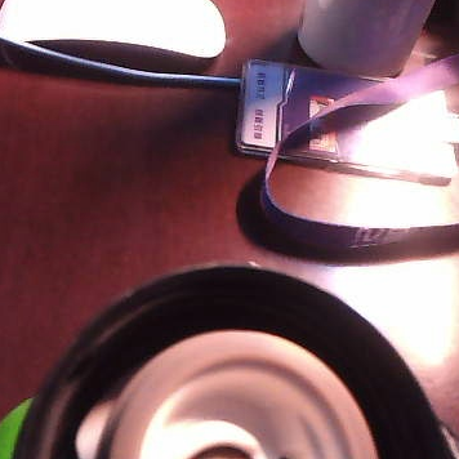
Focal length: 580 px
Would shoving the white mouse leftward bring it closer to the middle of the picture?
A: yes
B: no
B: no

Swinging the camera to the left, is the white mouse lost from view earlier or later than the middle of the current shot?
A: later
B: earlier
A: later

